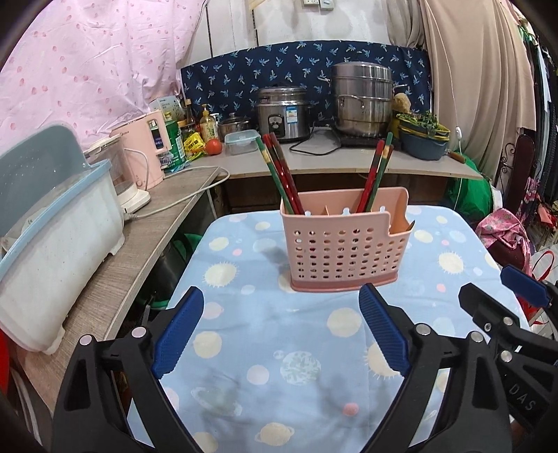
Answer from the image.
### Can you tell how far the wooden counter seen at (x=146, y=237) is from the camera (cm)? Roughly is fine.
Roughly 40 cm.

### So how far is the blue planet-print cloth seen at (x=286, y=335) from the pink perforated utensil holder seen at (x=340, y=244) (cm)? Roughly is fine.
Roughly 15 cm.

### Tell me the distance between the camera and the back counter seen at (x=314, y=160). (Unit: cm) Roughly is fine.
Roughly 72 cm.

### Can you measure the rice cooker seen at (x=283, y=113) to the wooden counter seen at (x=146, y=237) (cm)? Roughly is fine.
Roughly 73 cm.

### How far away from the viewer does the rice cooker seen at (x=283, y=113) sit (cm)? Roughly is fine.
Roughly 83 cm.

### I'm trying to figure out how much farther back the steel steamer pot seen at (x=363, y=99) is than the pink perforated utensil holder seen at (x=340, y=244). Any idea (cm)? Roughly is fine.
Roughly 41 cm.

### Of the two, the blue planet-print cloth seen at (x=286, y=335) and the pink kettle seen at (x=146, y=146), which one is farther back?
The pink kettle.

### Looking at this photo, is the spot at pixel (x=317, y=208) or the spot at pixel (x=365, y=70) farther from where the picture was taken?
The spot at pixel (x=365, y=70).

